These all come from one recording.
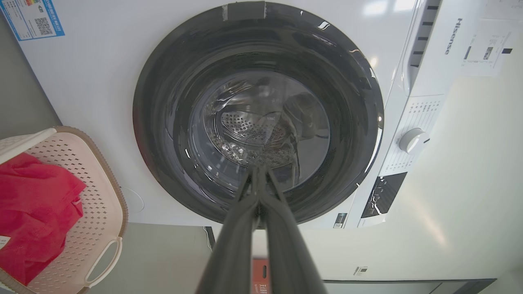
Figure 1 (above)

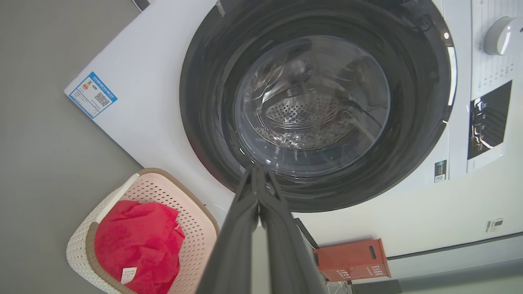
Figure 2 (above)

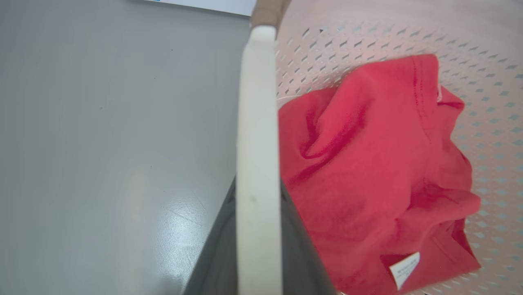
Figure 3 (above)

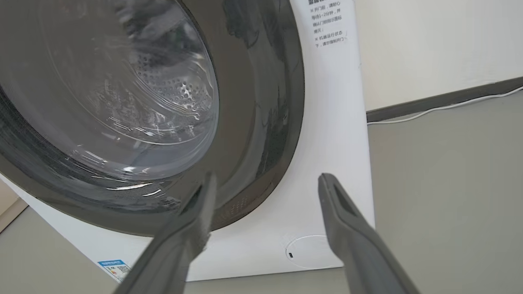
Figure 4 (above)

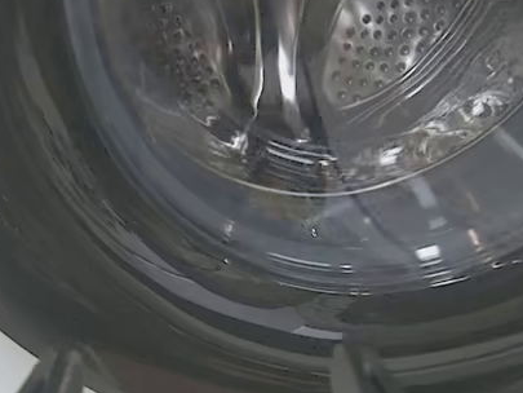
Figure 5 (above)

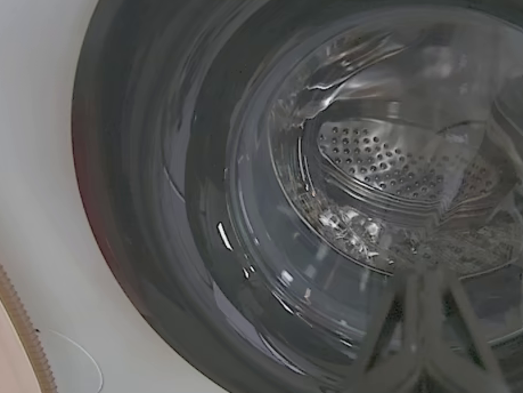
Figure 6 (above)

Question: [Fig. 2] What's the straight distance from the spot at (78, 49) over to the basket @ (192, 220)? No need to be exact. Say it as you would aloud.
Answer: fifty-two centimetres

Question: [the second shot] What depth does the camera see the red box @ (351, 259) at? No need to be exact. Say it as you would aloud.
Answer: one hundred eighteen centimetres

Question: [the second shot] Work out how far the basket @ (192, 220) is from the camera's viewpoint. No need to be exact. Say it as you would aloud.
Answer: fifty centimetres

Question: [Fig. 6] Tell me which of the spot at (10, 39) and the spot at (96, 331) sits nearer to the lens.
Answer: the spot at (10, 39)

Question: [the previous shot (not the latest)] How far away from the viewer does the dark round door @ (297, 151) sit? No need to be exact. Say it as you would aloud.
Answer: thirty-three centimetres

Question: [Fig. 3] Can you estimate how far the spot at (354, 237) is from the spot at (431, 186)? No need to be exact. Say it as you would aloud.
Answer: eight centimetres

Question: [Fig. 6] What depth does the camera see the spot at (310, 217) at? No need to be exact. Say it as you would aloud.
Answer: forty-five centimetres

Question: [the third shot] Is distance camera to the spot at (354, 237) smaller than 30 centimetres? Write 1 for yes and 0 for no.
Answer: 1

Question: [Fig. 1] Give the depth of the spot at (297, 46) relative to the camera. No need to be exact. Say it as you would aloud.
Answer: thirty centimetres

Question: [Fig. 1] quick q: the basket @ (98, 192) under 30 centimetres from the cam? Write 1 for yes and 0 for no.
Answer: 0

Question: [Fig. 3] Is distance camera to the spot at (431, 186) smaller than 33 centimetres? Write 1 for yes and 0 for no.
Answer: 1

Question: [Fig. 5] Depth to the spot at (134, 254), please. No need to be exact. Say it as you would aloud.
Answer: thirty centimetres

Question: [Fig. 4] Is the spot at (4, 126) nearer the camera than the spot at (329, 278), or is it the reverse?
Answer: the spot at (4, 126)

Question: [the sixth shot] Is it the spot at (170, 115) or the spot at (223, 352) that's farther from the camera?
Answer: the spot at (223, 352)

